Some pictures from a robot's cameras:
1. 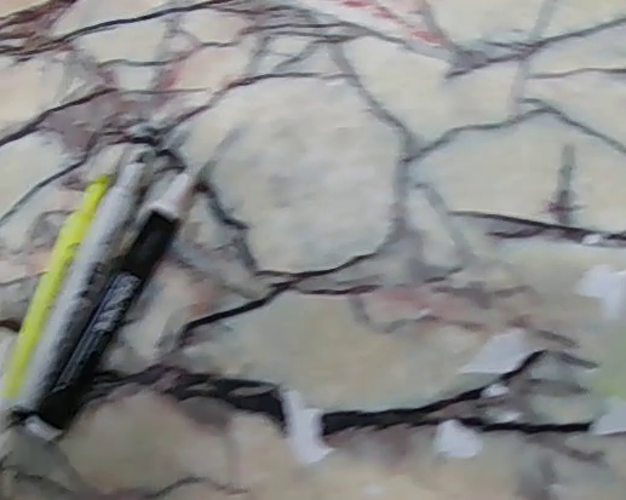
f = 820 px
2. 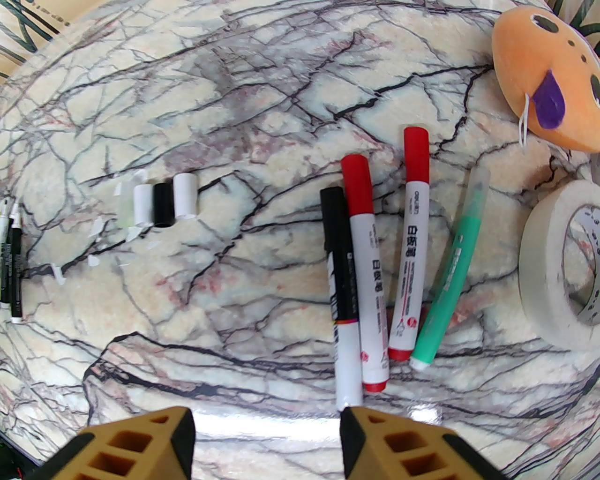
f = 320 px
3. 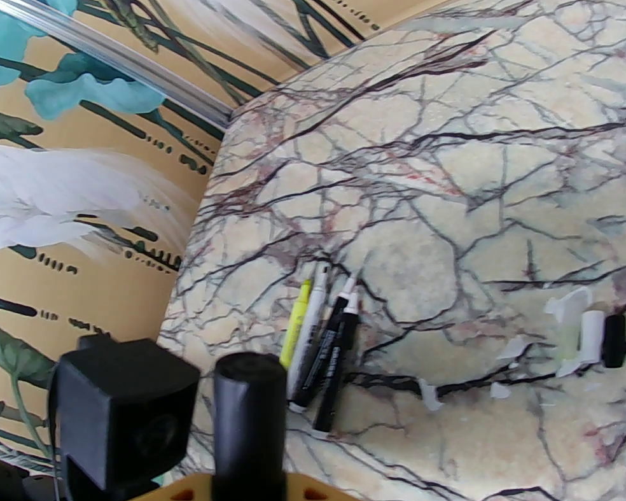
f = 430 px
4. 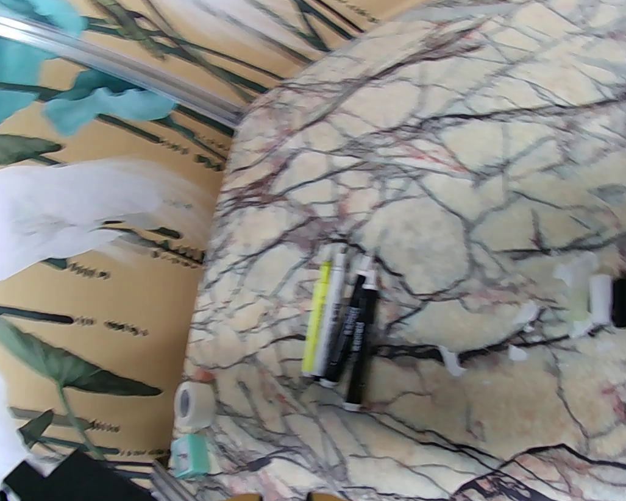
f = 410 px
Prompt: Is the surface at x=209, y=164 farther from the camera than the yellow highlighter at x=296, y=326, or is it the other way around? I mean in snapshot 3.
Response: The surface at x=209, y=164.

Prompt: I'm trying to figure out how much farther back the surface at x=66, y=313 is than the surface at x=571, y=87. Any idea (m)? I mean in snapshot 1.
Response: 0.07 m.

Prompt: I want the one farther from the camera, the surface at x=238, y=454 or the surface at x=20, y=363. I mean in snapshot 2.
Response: The surface at x=20, y=363.

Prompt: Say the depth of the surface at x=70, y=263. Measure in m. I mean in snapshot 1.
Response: 0.37 m.

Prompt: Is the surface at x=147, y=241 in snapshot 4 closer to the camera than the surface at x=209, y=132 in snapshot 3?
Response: Yep.

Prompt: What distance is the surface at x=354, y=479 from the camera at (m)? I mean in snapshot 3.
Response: 0.31 m.

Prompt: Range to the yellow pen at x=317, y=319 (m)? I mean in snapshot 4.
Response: 0.42 m.

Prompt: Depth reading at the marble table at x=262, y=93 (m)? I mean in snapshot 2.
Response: 0.22 m.

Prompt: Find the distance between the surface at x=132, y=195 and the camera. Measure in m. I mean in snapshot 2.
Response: 0.24 m.

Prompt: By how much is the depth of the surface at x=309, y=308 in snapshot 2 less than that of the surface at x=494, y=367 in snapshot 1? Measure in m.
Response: 0.06 m.

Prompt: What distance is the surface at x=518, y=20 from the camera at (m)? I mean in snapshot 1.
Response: 0.31 m.

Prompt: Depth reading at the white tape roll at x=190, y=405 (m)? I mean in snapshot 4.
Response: 0.53 m.

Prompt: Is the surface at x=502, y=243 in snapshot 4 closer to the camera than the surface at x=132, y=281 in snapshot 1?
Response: Yep.

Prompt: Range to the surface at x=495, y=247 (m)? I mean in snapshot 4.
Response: 0.30 m.

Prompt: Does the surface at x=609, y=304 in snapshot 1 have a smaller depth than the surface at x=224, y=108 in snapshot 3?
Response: Yep.

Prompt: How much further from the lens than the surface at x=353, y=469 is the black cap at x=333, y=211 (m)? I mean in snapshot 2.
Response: 0.12 m.

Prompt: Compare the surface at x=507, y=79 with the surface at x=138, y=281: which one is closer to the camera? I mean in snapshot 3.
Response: The surface at x=507, y=79.

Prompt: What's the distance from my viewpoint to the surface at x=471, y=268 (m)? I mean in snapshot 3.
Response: 0.31 m.

